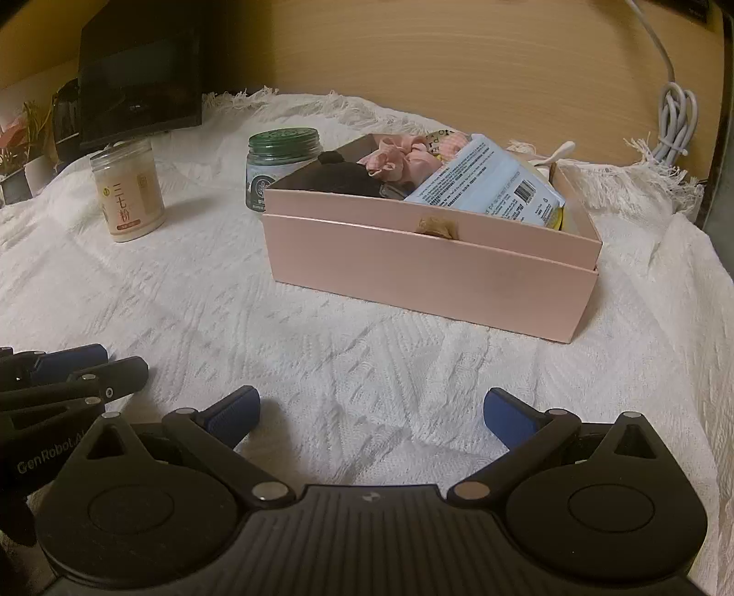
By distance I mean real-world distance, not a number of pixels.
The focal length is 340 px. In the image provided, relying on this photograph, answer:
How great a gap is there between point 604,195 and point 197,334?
370 mm

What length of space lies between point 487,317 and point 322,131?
0.326 metres

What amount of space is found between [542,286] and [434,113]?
12.08 inches

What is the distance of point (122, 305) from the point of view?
209 millimetres

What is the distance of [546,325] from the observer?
0.177m

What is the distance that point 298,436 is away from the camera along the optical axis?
139mm

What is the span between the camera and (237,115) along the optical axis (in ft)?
1.466

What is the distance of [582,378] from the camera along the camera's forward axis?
0.507ft

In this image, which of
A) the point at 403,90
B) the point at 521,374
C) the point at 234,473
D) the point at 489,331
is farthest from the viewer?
the point at 403,90

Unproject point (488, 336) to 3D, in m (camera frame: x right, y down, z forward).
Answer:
(0.067, 0.015, 0.186)

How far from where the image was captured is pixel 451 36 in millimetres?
300

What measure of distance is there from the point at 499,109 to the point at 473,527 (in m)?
0.405

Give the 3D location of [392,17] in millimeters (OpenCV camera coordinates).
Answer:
(28, -371, 315)

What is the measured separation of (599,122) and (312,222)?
0.325 meters

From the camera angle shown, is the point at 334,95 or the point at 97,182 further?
the point at 334,95

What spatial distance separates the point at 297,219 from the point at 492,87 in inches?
11.64

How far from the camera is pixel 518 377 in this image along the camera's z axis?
16.3 cm

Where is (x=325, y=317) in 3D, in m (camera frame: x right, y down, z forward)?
(-0.026, 0.004, 0.200)

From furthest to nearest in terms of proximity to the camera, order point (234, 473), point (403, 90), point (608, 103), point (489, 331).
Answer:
point (403, 90)
point (608, 103)
point (489, 331)
point (234, 473)

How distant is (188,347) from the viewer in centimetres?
17.8

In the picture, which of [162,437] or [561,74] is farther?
[561,74]

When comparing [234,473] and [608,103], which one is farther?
[608,103]

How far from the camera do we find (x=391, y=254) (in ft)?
0.609
